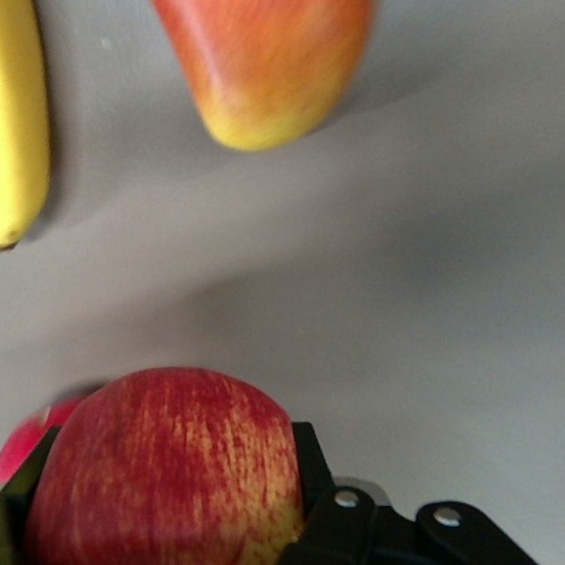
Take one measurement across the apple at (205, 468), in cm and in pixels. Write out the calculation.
Actual span ≈ 5.7 cm
Endpoints: (44, 468), (297, 468)
Apparent span = 297 - 44 = 253 px
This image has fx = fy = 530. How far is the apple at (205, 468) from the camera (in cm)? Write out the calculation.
Depth = focal length · actual span / apparent span = 530 · 5.7 / 253 = 11.9 cm
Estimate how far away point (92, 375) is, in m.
0.257
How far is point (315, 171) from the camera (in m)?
0.199
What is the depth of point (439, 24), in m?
0.172
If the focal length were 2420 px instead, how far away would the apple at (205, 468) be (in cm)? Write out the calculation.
Depth = focal length · actual span / apparent span = 2420 · 5.7 / 253 = 54.5 cm
